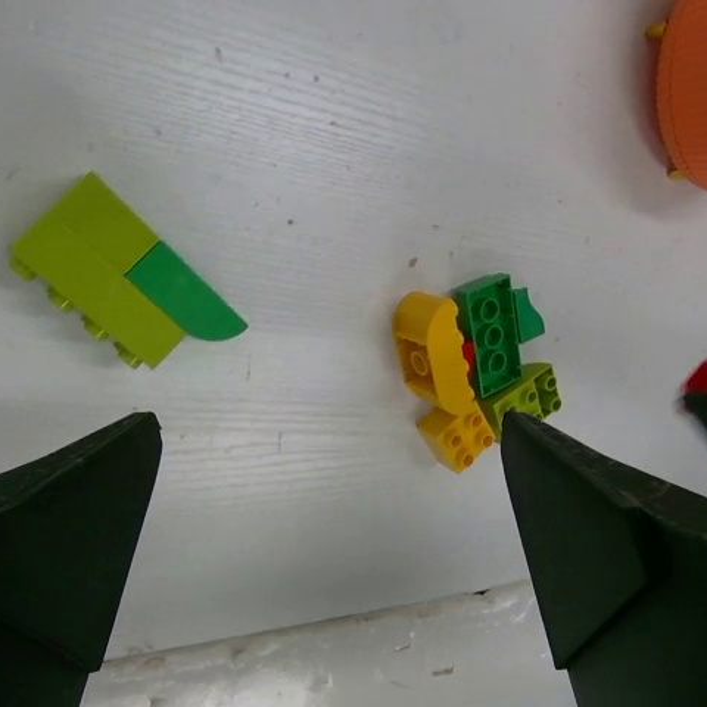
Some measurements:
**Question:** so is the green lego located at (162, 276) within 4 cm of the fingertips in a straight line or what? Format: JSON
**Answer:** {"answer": false}

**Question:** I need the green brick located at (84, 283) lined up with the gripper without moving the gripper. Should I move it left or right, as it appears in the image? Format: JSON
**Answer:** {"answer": "right"}

